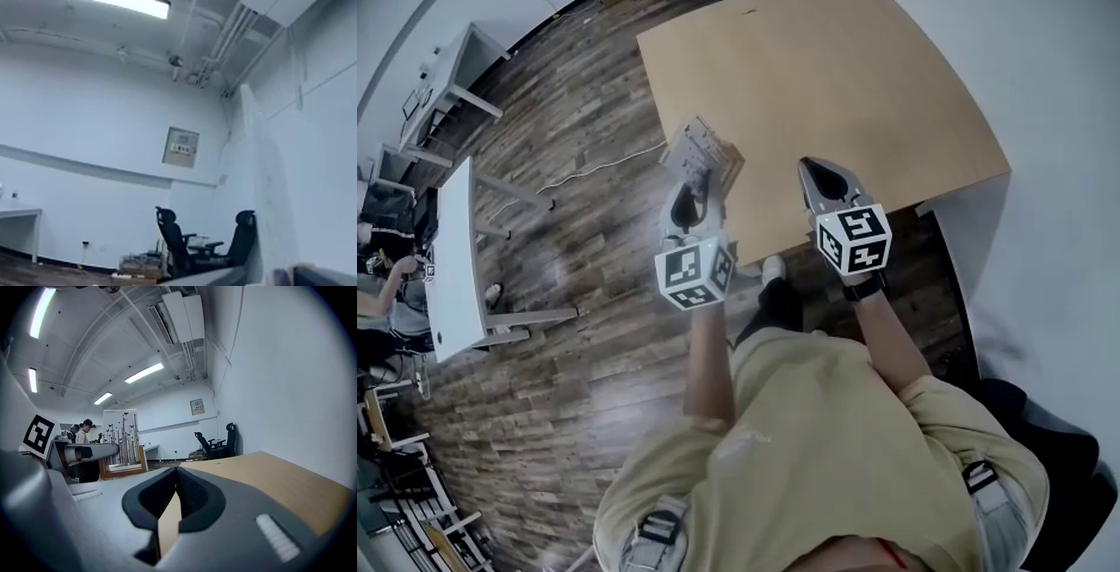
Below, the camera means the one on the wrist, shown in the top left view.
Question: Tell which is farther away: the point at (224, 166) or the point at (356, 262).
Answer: the point at (224, 166)

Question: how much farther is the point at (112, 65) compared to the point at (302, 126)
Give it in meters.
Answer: about 1.89 m

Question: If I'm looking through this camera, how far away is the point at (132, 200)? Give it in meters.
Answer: about 2.87 m

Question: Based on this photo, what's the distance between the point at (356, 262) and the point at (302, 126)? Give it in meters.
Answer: about 1.03 m

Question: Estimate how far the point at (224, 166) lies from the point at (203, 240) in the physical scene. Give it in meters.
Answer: about 1.11 m

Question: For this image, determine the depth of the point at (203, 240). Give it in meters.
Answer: about 2.69 m

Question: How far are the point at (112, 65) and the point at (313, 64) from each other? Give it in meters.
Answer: about 2.80 m

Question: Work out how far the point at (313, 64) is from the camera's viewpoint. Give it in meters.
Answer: about 1.37 m

